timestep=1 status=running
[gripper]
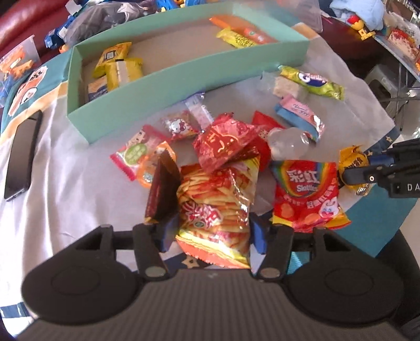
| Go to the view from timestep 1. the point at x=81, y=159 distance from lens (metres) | 0.21 |
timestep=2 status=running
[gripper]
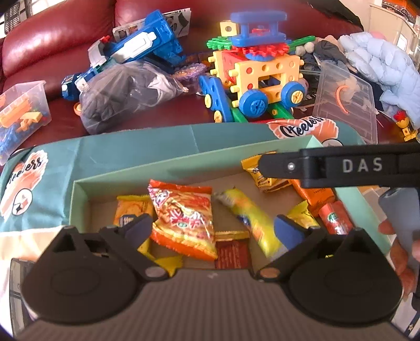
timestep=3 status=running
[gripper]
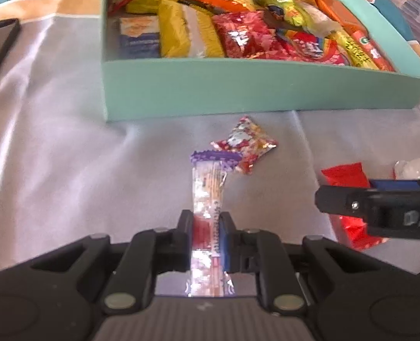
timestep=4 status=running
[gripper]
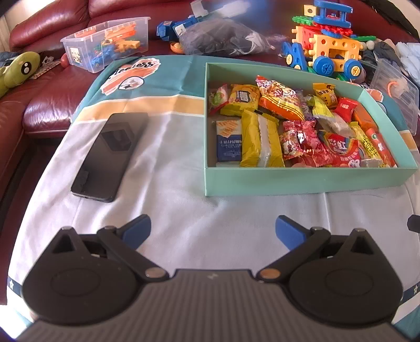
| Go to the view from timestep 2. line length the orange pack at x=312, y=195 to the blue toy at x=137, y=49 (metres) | 0.61 |
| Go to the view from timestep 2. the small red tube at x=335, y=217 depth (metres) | 0.23 |
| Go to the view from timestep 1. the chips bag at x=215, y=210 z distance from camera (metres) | 0.13 |
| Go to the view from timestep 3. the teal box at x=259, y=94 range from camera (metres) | 0.22 |
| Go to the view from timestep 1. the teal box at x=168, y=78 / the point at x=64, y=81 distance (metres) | 0.27 |
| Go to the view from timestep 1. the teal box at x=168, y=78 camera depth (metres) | 0.21 |
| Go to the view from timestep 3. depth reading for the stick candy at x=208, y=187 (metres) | 0.16 |
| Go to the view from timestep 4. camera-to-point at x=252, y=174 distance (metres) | 0.19 |
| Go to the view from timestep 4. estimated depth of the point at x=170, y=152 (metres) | 0.27 |
